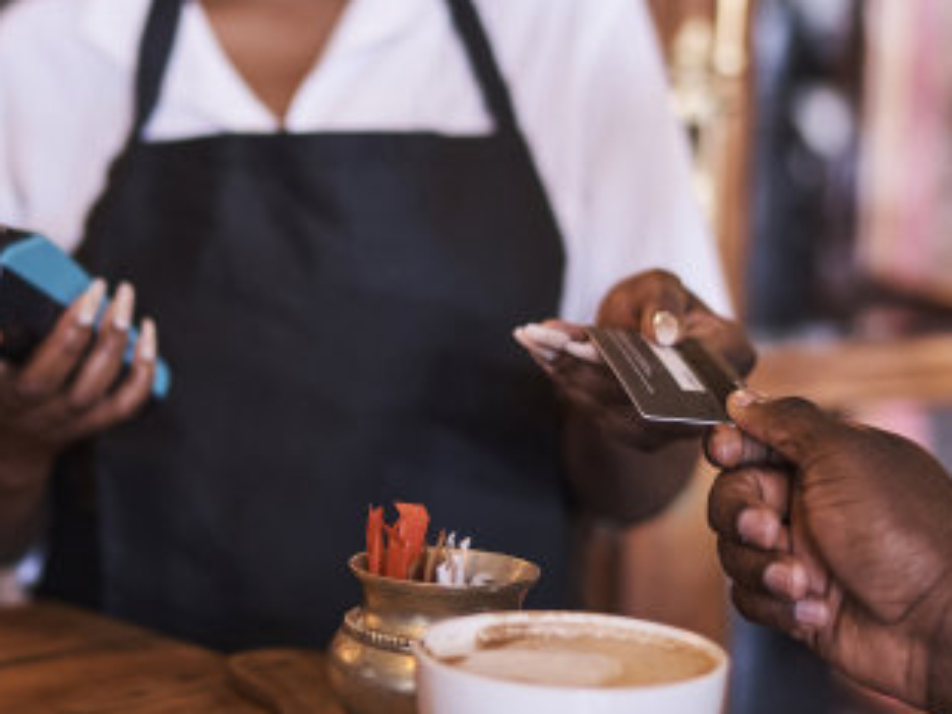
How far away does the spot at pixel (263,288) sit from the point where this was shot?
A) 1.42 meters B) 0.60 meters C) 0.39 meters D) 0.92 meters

A)

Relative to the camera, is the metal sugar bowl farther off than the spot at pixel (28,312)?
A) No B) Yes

A)

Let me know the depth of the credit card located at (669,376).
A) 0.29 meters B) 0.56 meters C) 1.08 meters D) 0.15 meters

C)

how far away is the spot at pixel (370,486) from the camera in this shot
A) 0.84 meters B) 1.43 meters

B)

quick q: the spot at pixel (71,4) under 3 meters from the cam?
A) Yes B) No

A)

